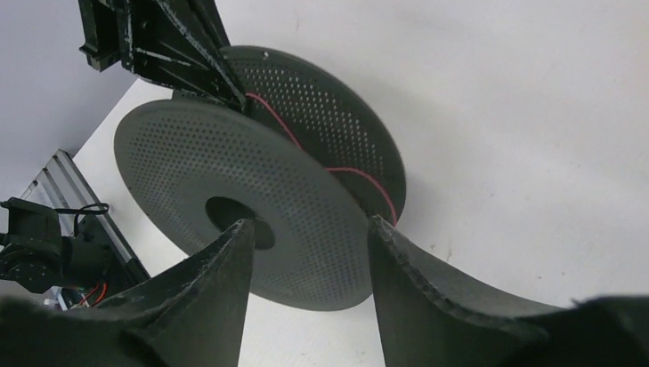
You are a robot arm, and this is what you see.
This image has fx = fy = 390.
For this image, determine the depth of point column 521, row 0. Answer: Looking through the camera, point column 521, row 0 is about 41.1 cm away.
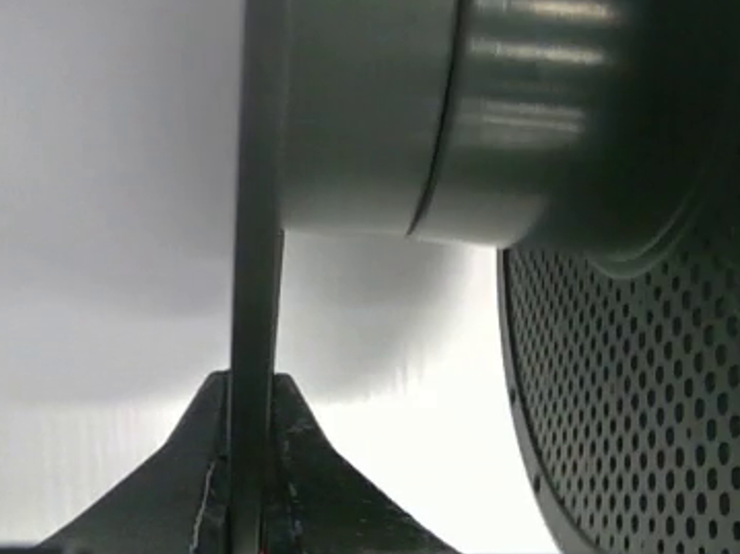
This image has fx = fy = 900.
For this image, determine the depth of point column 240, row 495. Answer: Looking through the camera, point column 240, row 495 is about 9.3 cm away.
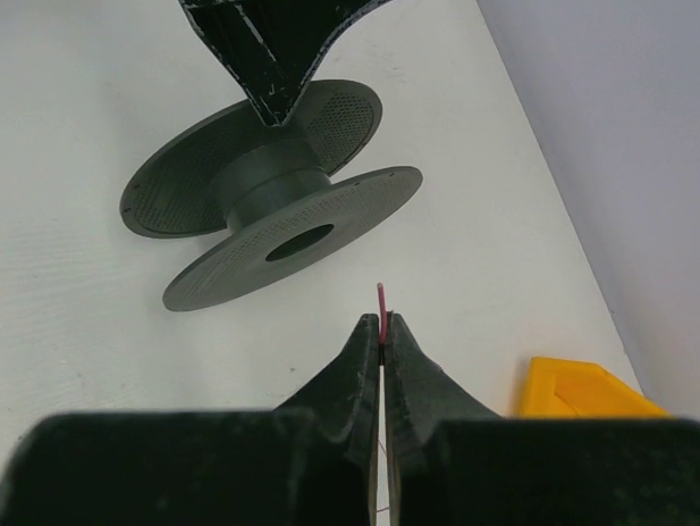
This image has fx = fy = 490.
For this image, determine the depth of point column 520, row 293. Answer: Looking through the camera, point column 520, row 293 is about 58.8 cm away.
